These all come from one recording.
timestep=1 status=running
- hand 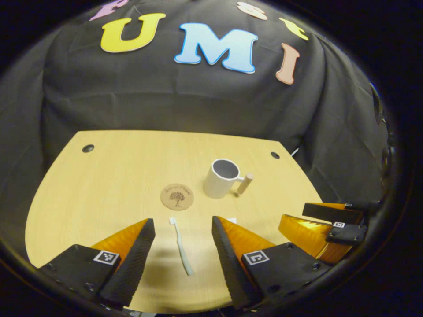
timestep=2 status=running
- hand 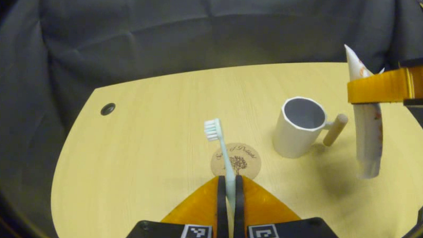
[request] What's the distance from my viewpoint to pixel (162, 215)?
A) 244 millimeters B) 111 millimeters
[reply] A
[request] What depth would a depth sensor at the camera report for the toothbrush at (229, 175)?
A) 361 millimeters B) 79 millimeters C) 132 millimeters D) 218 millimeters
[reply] C
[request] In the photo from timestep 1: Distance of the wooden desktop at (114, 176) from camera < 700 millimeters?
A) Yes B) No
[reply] A
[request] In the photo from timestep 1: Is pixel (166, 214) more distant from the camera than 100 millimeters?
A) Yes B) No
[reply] A
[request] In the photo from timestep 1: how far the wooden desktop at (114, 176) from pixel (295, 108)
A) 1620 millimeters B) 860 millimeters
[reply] B
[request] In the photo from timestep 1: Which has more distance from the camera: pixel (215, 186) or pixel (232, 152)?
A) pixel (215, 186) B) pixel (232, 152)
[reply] B
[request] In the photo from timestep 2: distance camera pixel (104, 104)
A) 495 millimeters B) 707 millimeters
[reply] A
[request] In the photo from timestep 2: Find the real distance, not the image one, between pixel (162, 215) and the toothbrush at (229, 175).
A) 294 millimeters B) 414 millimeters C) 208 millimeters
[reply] C
